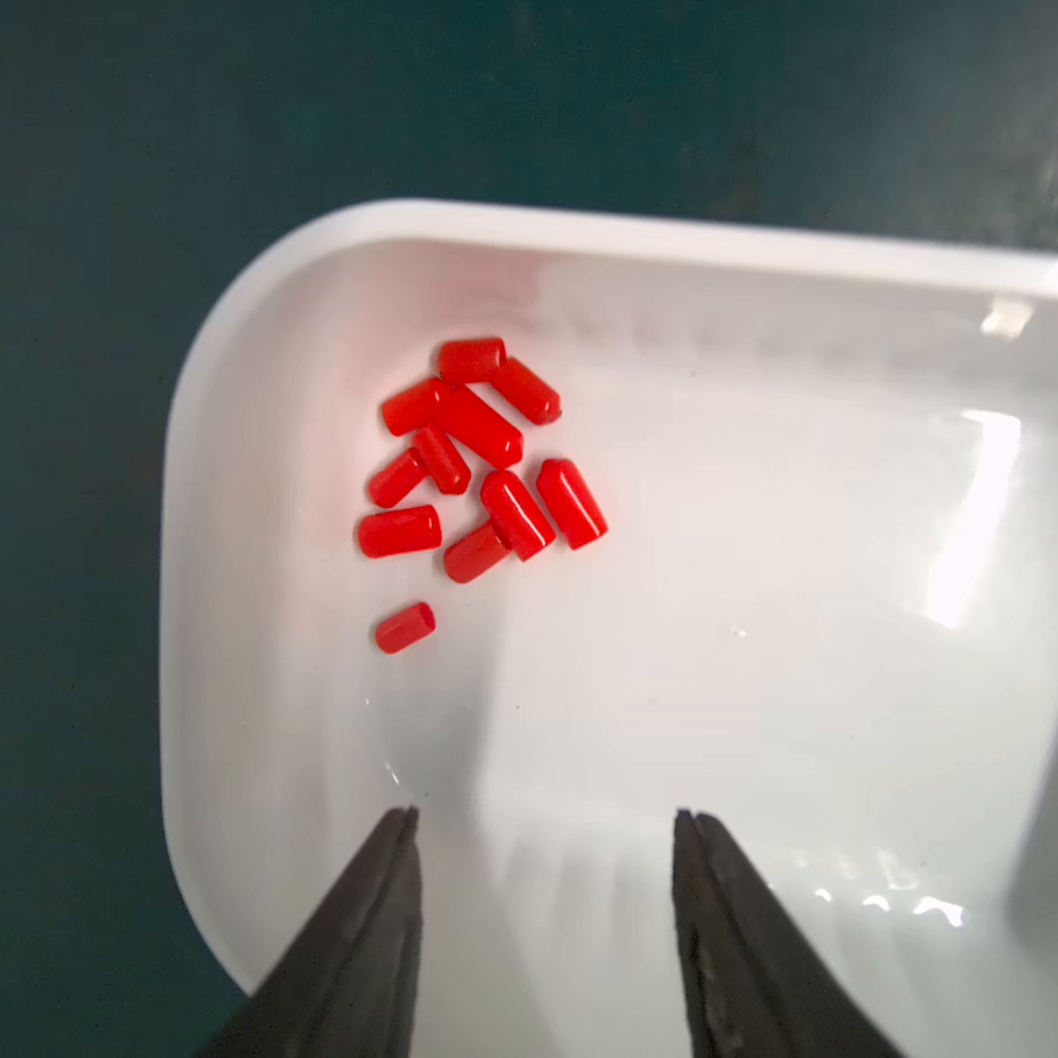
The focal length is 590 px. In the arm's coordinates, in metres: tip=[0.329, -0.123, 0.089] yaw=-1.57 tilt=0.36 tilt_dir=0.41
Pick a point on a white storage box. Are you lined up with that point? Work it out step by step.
White storage box: at (981, 611)
Spot straight below the gripper: (596, 666)
Gap right in the picture ≈ 0.101 m
Gap up in the picture ≈ 0.019 m
Picture right, in the arm's axes = (cos(yaw), sin(yaw)) = (cos(-1.57), sin(-1.57)) = (0.001, -1.000)
Picture up, in the arm's axes = (-sin(yaw), cos(yaw)) = (1.000, 0.001)
Move = gap right × picture right + gap up × picture up = 0.101 × (0.001, -1.000) + 0.019 × (1.000, 0.001) = (0.019, -0.101) m
Target = tip + move = (0.329, -0.123) + (0.019, -0.101) = (0.348, -0.224) m
Length of the move = √(0.019² + (-0.101)²) = 0.103 m
Lined up (within 0.02 m)? 0.103 ≥ 0.02, so no
